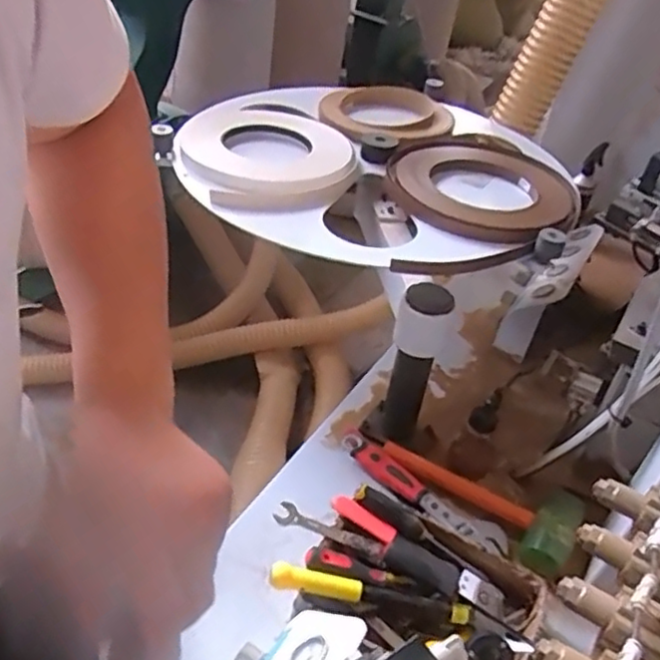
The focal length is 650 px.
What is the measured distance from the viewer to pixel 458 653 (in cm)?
48.5

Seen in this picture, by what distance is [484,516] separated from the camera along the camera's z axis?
996 mm

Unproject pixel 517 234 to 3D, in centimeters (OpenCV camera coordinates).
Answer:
(29.2, -14.8, 101.6)

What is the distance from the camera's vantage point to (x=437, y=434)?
1.14m

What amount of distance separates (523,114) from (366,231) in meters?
0.52

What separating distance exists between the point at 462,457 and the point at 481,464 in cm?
3.3

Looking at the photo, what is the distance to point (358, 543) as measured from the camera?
2.893ft

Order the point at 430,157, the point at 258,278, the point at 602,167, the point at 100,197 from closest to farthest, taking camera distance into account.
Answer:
the point at 100,197
the point at 430,157
the point at 602,167
the point at 258,278

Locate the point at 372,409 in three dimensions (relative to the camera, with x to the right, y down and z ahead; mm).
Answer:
(75, 140, 1158)

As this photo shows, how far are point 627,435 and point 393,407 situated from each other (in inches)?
14.60

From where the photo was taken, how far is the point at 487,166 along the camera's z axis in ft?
4.11

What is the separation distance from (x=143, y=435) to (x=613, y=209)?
1095 millimetres

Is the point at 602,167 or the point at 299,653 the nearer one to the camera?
the point at 299,653

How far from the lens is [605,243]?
1612mm

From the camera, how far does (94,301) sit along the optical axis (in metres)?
0.43

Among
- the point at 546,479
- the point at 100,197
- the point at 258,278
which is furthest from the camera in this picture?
the point at 258,278

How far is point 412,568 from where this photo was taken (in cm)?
87.0

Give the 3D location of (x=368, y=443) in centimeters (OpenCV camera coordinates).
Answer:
(6.3, 18.5, 107.2)

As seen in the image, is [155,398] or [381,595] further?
[381,595]

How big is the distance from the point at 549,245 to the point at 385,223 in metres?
0.28

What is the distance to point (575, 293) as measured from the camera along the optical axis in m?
1.42

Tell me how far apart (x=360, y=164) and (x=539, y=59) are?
54.7 centimetres

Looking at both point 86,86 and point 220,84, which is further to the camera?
point 220,84
